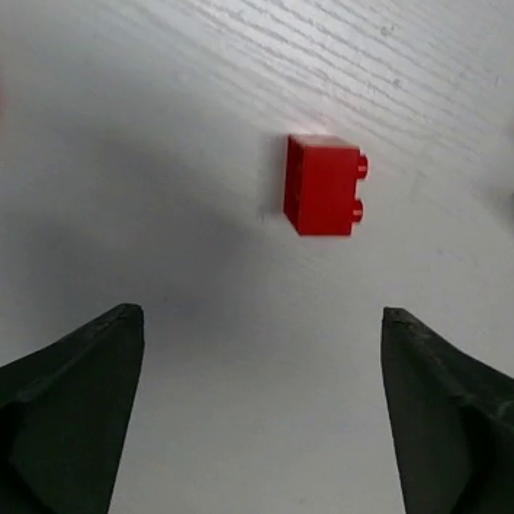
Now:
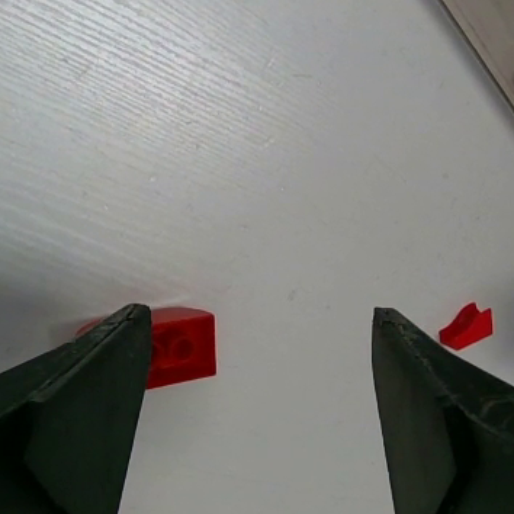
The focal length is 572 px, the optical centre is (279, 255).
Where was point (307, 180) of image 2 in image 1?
[378, 458]
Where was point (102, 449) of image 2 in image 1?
on the gripper
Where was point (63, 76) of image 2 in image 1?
hidden
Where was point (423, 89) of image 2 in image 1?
out of view
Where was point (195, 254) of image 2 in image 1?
out of view
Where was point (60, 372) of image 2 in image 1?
on the gripper
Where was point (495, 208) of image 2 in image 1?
out of view
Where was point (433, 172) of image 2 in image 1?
out of view
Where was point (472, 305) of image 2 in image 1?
out of view
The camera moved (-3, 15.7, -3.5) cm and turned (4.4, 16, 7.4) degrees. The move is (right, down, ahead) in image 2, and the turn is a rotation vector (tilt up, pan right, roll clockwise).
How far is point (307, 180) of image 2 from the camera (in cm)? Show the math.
Same point in image 1: (378, 458)
Lens distortion: small
With the camera's turn undone = (378, 458) rotated by (-4.4, -16, -7.4) degrees = (247, 501)
Shift in y = 501 - 180 = 321 px
Pixels from centre = 501 - 255 = 246 px
Depth = (focal length × move down - pixels from centre × move ahead) / shift = (572 × 15.7 - 246 × (-3.5)) / 321 = (8980.4 - (-861)) / 321 = 9841.4 / 321 = 30.7 cm
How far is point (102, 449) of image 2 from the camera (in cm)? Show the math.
Same point in image 1: it moves with the camera, so can't triangulate
Estimated depth ≈ 11.1 cm
